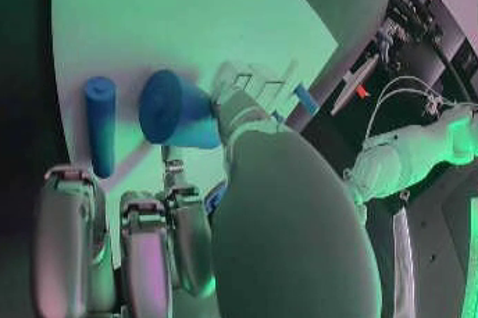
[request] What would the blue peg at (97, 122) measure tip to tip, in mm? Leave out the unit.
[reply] 45
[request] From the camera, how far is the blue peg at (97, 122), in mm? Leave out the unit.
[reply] 74
